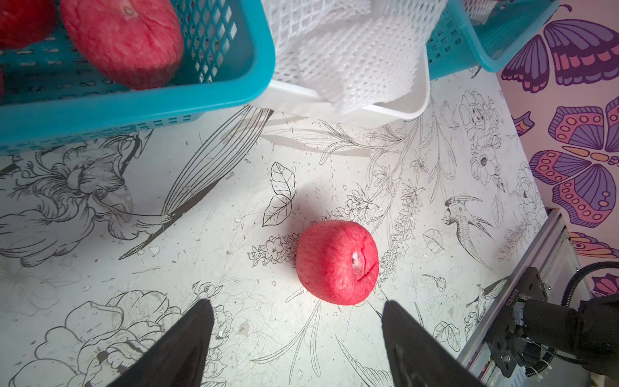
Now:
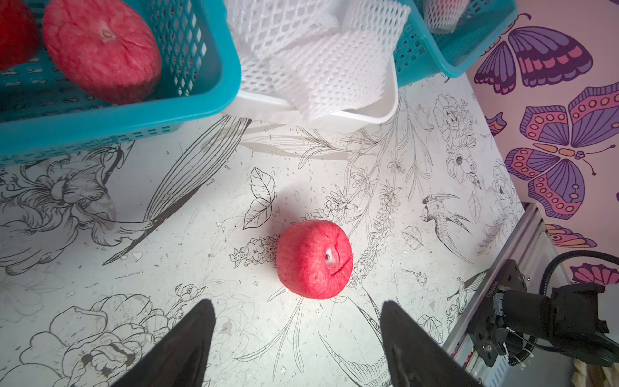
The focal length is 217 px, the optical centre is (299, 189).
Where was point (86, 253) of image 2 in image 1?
[103, 246]
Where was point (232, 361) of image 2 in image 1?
[248, 363]
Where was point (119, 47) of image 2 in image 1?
[142, 25]
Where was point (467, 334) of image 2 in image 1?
[485, 342]
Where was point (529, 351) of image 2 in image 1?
[547, 363]
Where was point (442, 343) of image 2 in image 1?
[459, 351]
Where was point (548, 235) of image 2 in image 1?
[570, 243]
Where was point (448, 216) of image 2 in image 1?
[470, 219]
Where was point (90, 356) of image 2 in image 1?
[106, 353]
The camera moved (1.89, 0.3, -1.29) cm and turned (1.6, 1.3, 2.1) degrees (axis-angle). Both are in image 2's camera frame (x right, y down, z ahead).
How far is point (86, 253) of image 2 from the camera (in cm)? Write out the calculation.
Same point in image 1: (103, 246)
Lens distortion: small
Without the rotation = (103, 246) rotated by (-1.6, -1.3, -2.1) degrees = (95, 261)
Disparity in x = 95 − 86 = 9 px, too small to triangulate
Depth ≈ 17.7 cm
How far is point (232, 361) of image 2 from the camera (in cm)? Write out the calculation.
Same point in image 1: (248, 363)
Lens distortion: small, but non-square pixels can throw off triangulation
Depth ≈ 20.8 cm
